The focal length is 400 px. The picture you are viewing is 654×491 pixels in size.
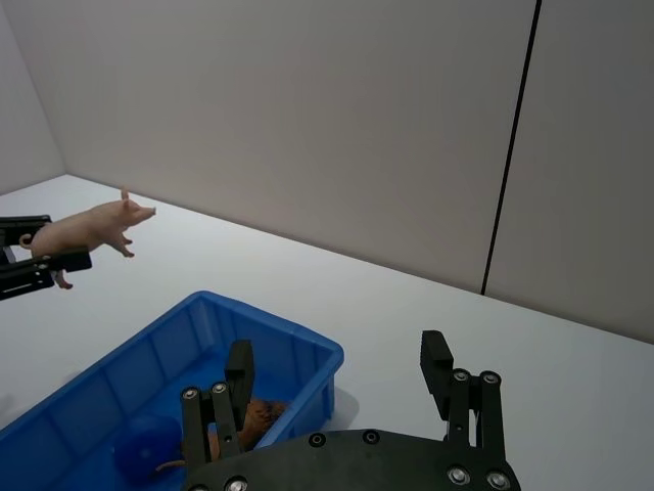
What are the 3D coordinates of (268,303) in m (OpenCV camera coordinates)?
(-0.072, 0.072, 0.509)

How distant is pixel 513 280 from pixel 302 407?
1.019 ft

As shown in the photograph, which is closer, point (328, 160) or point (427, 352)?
point (427, 352)

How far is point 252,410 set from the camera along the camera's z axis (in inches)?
12.93

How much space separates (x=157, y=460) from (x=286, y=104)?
432 millimetres

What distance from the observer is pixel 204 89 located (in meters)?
0.605

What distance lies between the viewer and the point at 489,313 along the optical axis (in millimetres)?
470

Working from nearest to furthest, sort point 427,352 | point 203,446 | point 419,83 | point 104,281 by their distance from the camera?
point 203,446 → point 427,352 → point 419,83 → point 104,281

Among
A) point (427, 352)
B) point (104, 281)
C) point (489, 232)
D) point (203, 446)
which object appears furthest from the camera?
point (104, 281)

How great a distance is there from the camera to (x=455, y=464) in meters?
0.107

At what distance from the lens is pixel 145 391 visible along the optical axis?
1.234ft

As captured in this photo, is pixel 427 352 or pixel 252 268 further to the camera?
pixel 252 268

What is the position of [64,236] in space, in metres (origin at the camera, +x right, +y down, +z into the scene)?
(-0.199, -0.007, 0.305)

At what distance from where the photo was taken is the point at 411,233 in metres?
0.524

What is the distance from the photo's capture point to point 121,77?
698 mm

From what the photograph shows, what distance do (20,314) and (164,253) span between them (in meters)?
0.196

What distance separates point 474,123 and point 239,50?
0.327 meters

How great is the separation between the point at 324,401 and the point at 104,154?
2.501 feet

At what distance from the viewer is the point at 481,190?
1.468 ft

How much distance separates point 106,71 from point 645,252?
0.834 meters

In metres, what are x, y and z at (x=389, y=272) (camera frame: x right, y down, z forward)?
(0.088, 0.036, 0.548)

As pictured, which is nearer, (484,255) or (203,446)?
(203,446)

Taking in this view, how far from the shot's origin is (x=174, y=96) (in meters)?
0.648
